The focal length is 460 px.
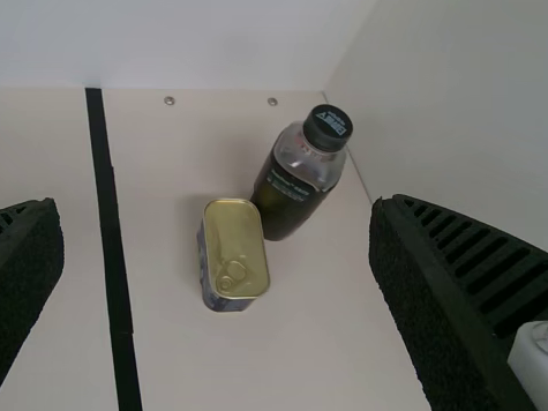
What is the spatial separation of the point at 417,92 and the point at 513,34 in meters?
0.12

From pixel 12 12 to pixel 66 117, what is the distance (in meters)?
0.12

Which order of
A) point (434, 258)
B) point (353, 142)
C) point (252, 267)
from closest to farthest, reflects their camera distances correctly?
point (434, 258)
point (252, 267)
point (353, 142)

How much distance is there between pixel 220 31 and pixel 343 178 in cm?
23.2

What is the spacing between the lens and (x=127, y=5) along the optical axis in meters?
0.44

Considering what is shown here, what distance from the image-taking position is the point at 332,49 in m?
0.58

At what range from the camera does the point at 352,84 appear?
0.59m

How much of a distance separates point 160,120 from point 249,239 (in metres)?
0.20

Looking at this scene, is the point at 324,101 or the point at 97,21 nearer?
the point at 97,21

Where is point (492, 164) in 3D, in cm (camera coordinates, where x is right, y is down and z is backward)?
(19.7, -3.7, -41.8)

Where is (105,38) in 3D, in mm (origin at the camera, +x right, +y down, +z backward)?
(-182, -179, -469)

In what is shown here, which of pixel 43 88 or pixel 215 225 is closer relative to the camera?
pixel 215 225

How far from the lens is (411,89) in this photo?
1.635ft

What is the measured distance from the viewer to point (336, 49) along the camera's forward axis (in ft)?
1.92

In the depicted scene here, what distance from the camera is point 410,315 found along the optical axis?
0.09 meters

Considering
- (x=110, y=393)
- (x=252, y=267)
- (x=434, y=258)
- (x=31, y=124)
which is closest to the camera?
(x=434, y=258)

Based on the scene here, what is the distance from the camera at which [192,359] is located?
404 mm

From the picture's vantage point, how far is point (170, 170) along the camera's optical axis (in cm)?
49.8

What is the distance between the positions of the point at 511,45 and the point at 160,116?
36.9 cm

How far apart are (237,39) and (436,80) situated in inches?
8.99

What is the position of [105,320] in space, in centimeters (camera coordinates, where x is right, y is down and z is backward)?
(-14.8, 10.1, -39.5)

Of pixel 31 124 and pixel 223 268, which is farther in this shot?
pixel 31 124

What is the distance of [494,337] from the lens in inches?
2.80
